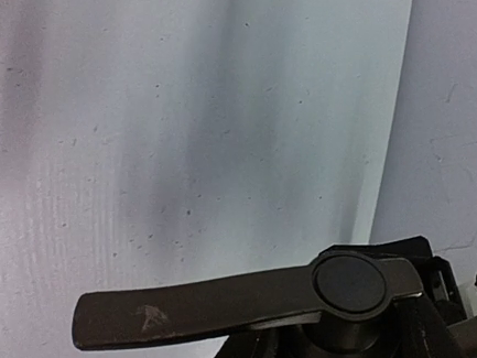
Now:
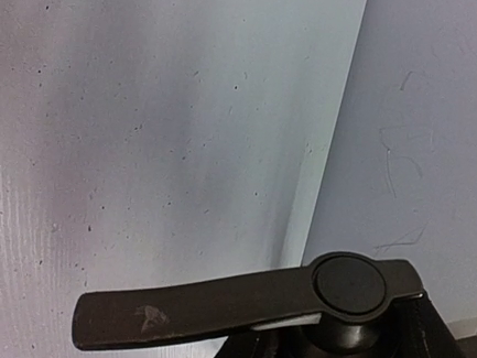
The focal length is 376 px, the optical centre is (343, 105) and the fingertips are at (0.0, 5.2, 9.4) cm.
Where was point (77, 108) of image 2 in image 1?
[179, 116]
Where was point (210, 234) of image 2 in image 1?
[282, 229]
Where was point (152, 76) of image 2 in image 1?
[234, 92]
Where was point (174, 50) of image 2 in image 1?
[250, 71]
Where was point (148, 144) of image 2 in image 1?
[231, 146]
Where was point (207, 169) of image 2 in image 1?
[278, 171]
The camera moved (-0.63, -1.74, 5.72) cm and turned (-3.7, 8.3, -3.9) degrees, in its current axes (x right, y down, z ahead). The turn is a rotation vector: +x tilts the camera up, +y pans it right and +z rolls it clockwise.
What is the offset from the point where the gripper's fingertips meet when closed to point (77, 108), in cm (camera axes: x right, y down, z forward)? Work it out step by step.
Same point in image 1: (179, 116)
Lens distortion: too large to triangulate
Estimated depth ≈ 15.2 cm
Right of the camera ≈ -13.0 cm
Down from the camera ≈ 0.2 cm
From the fingertips = (right, down, depth) - fingertips = (-13.0, 0.2, 15.2) - (0.0, 5.2, 9.4) = (-13.0, -5.0, 5.8) cm
Would the fingertips close on that exact spot? no
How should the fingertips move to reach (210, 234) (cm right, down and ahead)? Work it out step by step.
Same point in image 1: (282, 229)
Lens distortion: too large to triangulate
Estimated depth ≈ 32.1 cm
Right of the camera ≈ -12.3 cm
Down from the camera ≈ 11.9 cm
From the fingertips = (right, down, depth) - fingertips = (-12.3, 11.9, 32.1) - (0.0, 5.2, 9.4) = (-12.3, 6.7, 22.7) cm
Would the fingertips close on that exact spot? no
